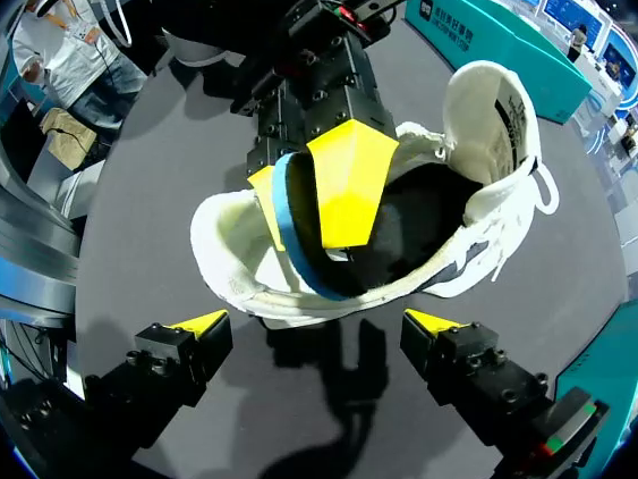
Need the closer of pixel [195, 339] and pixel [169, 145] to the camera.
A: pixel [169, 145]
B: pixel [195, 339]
B: pixel [195, 339]
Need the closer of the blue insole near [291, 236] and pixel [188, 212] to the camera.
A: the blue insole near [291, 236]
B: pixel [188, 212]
A: the blue insole near [291, 236]
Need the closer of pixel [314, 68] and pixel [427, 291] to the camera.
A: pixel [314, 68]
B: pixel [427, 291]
A: pixel [314, 68]
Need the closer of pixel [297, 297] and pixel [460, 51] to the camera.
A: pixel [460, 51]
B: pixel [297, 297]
B: pixel [297, 297]
